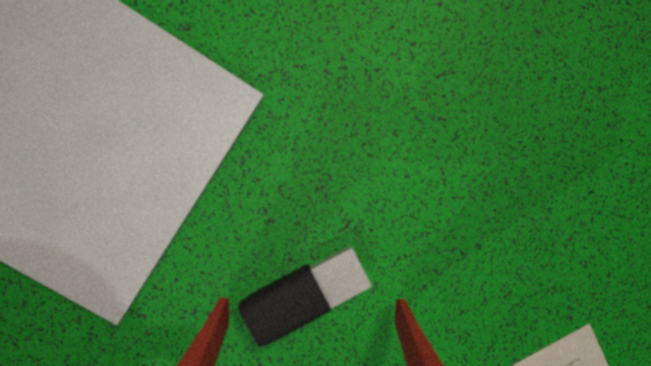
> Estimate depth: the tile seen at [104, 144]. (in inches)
5.6 inches
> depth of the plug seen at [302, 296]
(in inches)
5.6 inches
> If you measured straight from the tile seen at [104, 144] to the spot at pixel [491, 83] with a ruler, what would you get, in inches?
5.7 inches
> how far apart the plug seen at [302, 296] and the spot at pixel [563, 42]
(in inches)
5.5 inches
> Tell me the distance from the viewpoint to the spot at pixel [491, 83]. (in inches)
6.2 inches
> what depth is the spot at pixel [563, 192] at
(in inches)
6.4 inches
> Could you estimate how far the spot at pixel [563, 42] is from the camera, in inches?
6.3 inches
